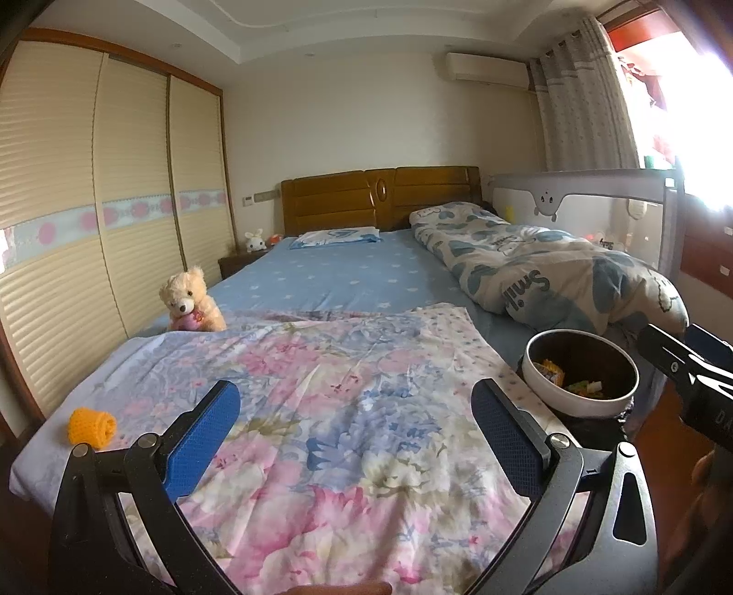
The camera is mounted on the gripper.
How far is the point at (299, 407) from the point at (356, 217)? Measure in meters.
2.188m.

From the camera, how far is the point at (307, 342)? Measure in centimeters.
51.8cm.

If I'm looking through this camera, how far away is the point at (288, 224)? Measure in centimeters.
244.0cm.

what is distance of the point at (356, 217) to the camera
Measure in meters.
2.357m.

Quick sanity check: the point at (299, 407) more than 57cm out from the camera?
No.

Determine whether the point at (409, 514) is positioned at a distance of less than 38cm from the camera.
Yes.

